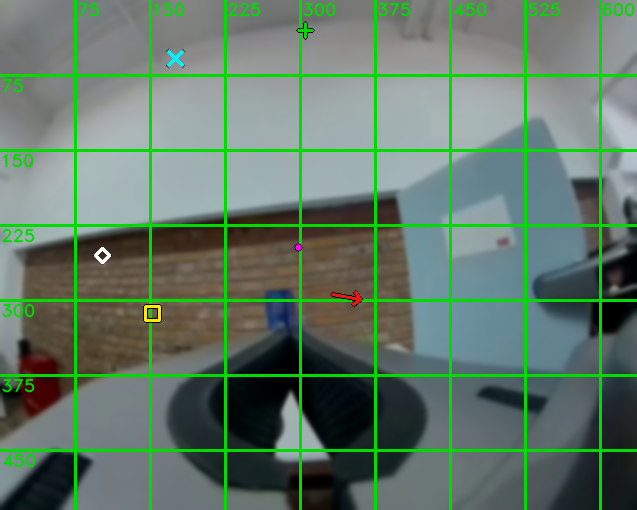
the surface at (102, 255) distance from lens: 97.5 cm
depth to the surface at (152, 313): 94.0 cm
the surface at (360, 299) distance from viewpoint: 98.4 cm
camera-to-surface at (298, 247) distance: 101.4 cm
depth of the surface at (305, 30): 111.6 cm
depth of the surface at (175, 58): 107.9 cm
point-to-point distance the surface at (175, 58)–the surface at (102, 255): 169.8 cm
